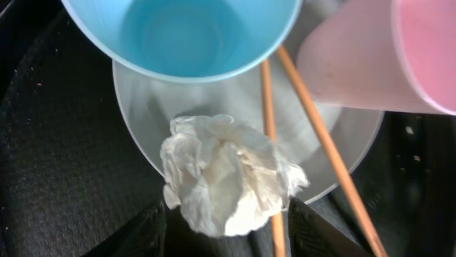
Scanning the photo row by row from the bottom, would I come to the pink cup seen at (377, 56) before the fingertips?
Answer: no
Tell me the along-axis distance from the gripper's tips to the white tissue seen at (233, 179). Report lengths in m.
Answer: 0.012 metres
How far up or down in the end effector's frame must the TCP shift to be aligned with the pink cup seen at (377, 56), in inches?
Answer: up: 2.3 inches
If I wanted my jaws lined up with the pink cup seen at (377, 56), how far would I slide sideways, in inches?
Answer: right: 2.4 inches
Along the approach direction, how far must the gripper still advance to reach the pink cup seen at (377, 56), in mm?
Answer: 26 millimetres
